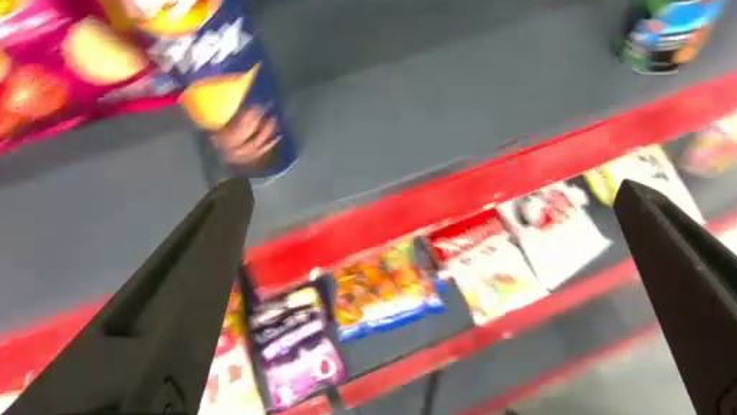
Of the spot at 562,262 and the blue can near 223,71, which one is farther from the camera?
the spot at 562,262

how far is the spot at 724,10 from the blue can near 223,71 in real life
45.9 cm

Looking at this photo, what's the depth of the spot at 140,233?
36.8 cm

